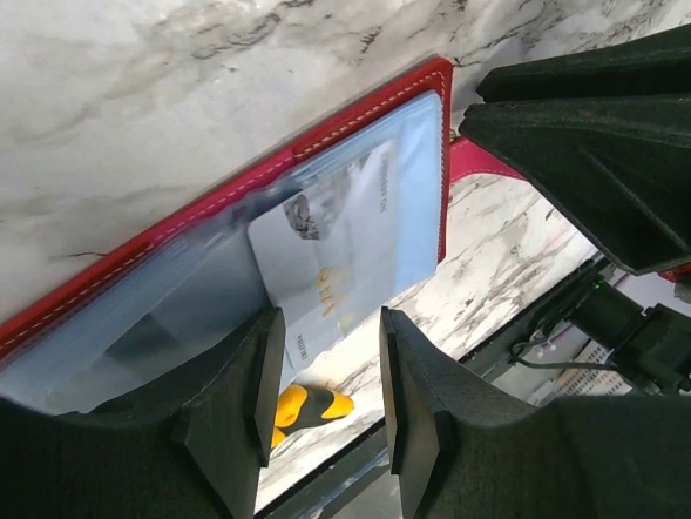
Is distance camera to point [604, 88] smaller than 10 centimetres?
No.
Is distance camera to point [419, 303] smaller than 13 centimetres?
No.
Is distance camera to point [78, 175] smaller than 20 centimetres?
Yes.
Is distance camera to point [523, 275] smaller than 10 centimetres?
No.
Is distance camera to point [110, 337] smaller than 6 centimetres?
No.
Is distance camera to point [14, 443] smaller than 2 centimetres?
No.
